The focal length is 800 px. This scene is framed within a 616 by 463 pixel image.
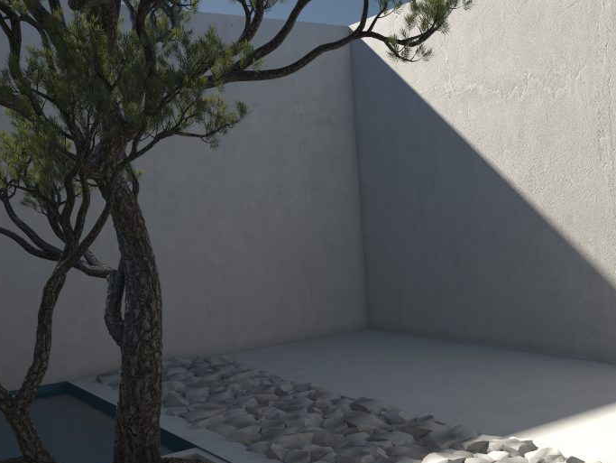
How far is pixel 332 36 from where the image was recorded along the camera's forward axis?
23.5ft

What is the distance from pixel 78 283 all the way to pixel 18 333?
1.74 ft

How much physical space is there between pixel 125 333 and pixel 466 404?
6.64ft

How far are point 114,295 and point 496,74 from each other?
3570mm

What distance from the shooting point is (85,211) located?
264 cm

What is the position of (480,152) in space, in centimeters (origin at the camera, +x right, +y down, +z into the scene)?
(129, -60, 592)

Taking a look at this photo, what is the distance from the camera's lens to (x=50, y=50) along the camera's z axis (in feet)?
8.60

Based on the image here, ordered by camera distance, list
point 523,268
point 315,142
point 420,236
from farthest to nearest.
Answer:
point 315,142, point 420,236, point 523,268

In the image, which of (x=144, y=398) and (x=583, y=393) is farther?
(x=583, y=393)

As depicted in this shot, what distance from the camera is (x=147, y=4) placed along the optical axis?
2713 mm

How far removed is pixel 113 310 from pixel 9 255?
9.39 ft

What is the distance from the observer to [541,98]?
212 inches

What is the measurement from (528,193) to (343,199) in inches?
81.1

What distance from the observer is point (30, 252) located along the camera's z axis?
137 inches

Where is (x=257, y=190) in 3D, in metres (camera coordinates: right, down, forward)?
(-0.42, -0.34, 6.74)

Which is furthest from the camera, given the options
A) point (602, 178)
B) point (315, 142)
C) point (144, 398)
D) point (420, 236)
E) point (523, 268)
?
point (315, 142)

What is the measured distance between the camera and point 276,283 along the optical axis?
6816 mm

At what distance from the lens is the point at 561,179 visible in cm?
527

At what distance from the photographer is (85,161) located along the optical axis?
259 cm

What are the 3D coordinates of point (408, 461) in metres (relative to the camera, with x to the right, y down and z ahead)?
(0.43, 0.98, 3.36)

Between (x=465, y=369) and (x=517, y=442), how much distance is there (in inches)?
69.2

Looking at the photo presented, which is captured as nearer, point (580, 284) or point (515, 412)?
point (515, 412)

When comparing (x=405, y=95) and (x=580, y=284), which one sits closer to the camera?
(x=580, y=284)
